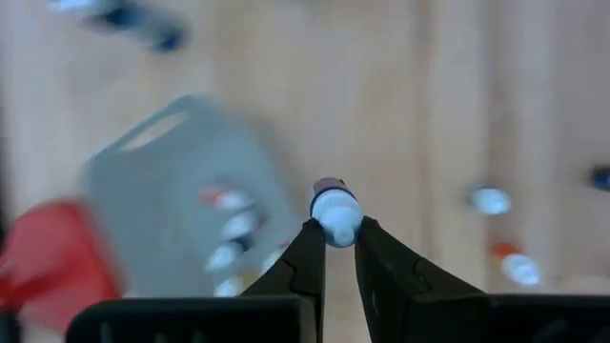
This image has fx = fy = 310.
- How much distance separates the camera from the tray at x=181, y=171 in cm? Digits only.
= 30.2
- How much distance separates the camera from point x=233, y=181 in cm? Digits only.
= 28.9
- How much distance separates the camera from the white-capped purple bottle at x=333, y=210 in cm? Digits only.
= 10.3
- How much distance separates the camera from point x=301, y=78 in cm? Digits only.
= 26.7
- How much distance separates the camera from point x=402, y=272 in cm? Digits only.
= 6.7
